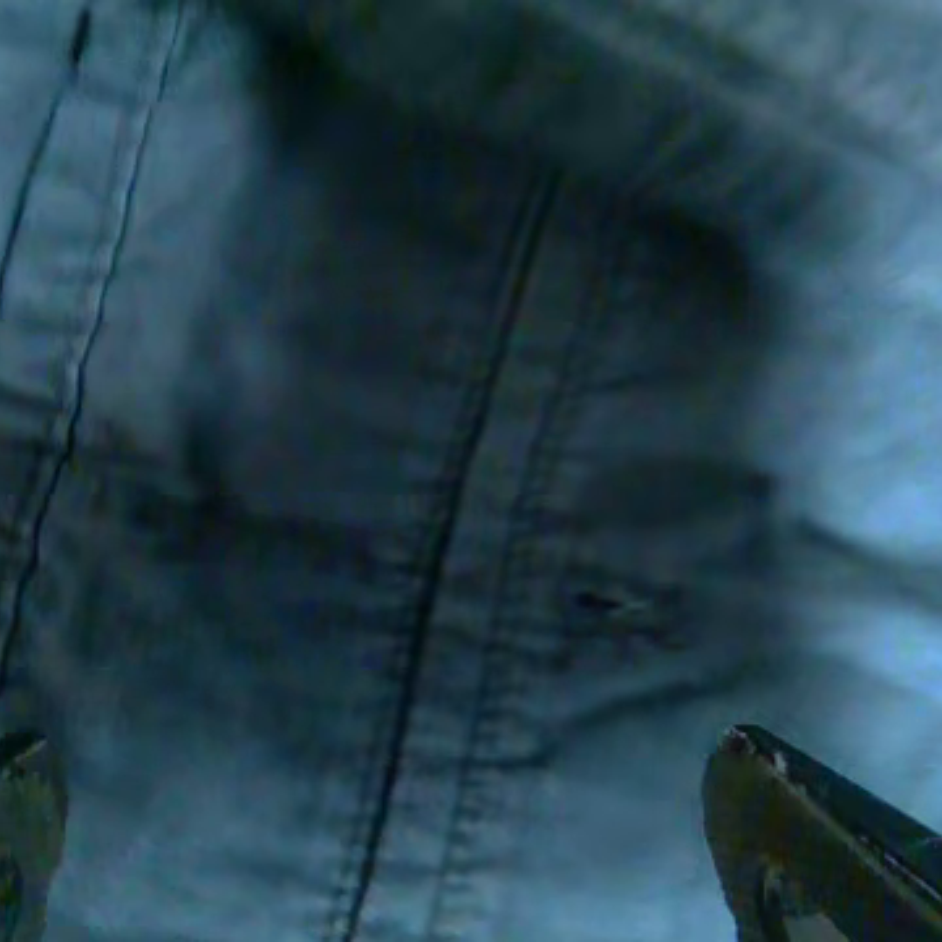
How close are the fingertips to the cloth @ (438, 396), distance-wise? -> 0.066 m
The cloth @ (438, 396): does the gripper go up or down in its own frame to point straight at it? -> up
